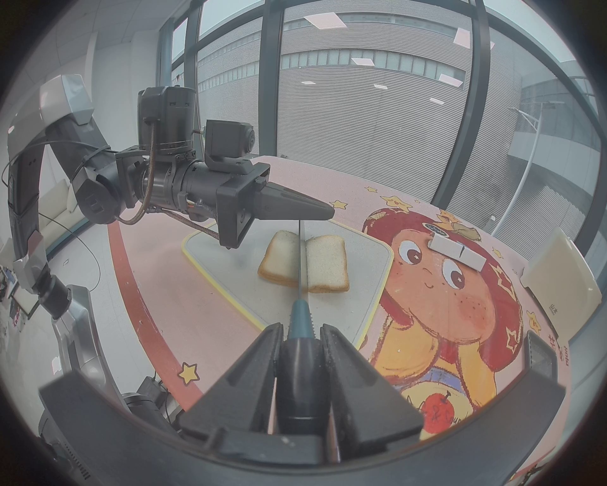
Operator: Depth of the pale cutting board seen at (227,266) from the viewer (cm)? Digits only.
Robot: 18
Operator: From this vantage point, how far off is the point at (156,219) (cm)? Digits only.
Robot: 25
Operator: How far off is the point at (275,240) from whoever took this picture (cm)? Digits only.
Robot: 20
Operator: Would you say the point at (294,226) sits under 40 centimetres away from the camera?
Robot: Yep
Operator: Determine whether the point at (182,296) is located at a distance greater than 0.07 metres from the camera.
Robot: Yep
